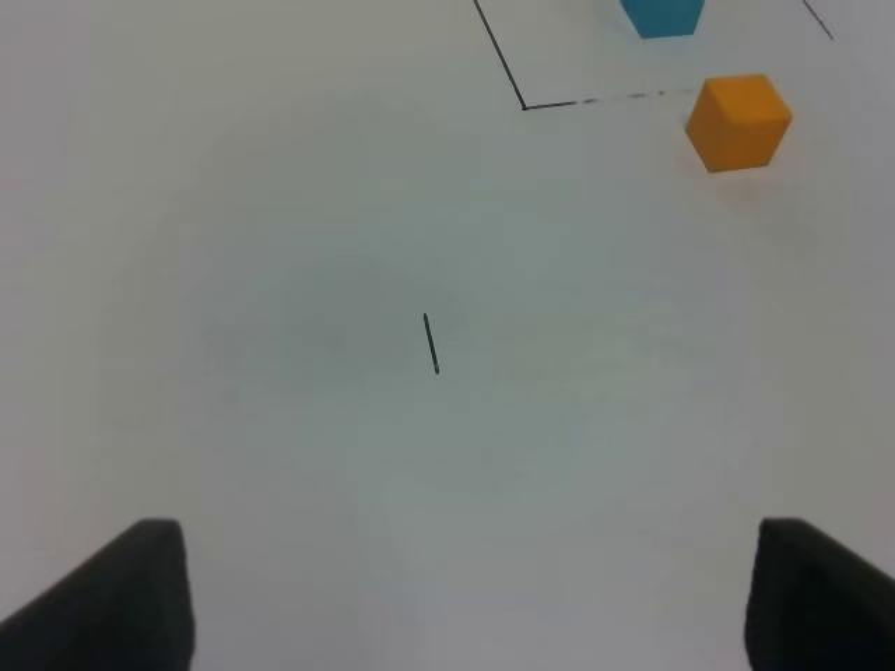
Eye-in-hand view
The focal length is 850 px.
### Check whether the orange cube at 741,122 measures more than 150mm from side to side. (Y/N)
N

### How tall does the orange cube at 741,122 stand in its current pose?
37mm

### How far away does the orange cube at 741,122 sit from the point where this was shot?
494mm

